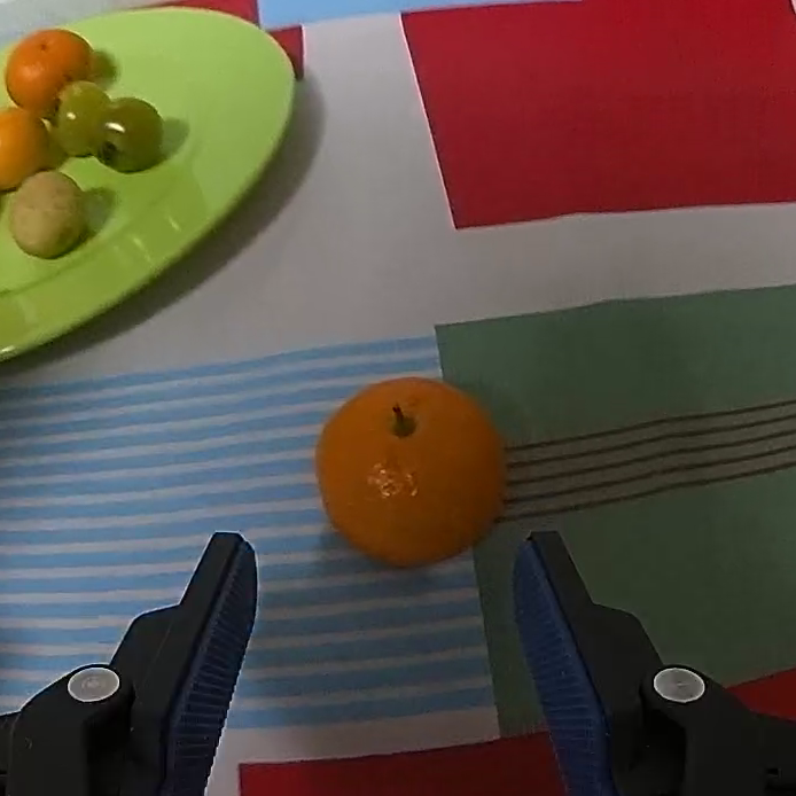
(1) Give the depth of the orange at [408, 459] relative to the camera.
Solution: 13.5 centimetres
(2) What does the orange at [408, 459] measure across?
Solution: 3.9 centimetres
